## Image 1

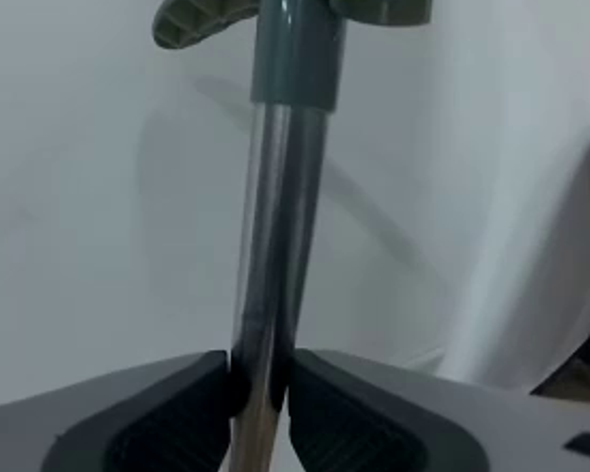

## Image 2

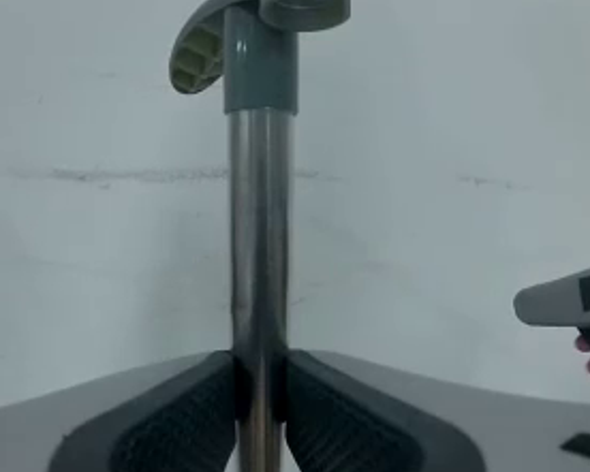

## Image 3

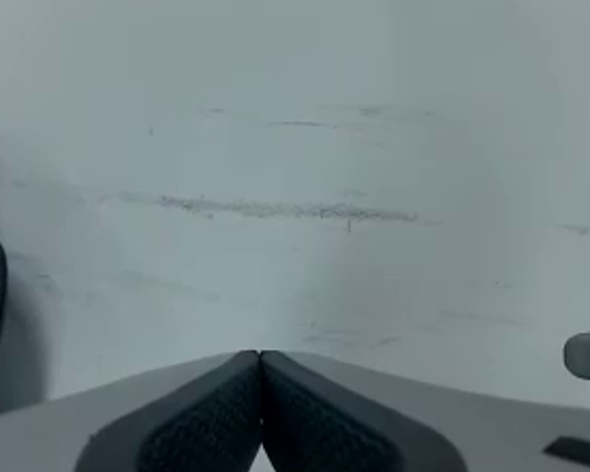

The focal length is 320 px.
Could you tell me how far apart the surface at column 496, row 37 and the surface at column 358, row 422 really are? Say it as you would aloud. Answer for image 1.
Thirty-five centimetres.
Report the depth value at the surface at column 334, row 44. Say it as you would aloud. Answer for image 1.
Seven centimetres.
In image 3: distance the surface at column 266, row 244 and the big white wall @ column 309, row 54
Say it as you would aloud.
Twenty-two centimetres.
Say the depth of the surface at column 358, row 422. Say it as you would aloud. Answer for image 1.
Seven centimetres.
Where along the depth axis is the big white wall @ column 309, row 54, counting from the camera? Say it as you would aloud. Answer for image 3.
Thirty-two centimetres.
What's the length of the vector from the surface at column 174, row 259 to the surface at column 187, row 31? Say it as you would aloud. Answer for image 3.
Twenty-seven centimetres.
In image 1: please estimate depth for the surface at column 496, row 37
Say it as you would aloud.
Twenty-five centimetres.
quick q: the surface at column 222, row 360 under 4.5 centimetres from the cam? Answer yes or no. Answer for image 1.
No.
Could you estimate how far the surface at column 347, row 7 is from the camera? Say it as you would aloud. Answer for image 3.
Thirty-two centimetres.
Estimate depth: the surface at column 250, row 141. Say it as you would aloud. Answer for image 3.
Thirty-three centimetres.
